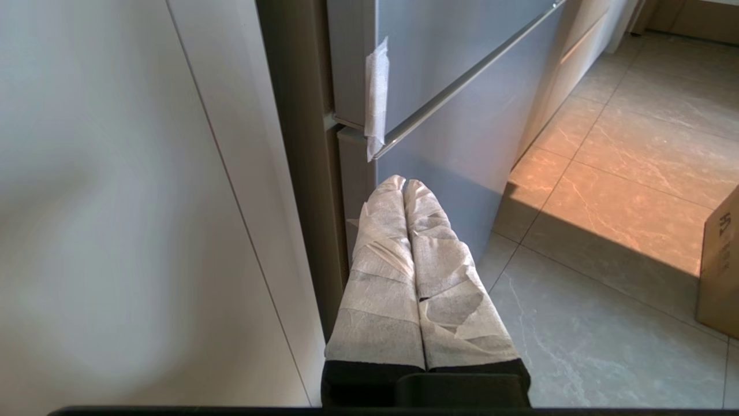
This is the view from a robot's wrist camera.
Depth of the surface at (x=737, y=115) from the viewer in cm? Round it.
About 177 centimetres.
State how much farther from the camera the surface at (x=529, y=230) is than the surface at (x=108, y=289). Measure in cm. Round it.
104 centimetres more distance.
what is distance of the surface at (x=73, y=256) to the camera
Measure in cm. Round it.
The surface at (x=73, y=256) sits about 24 centimetres away.
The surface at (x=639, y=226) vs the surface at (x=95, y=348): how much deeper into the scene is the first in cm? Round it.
About 103 centimetres.
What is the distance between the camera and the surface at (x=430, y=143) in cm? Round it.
Roughly 44 centimetres from the viewpoint.
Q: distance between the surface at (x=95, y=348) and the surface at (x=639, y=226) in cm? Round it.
Approximately 155 centimetres.
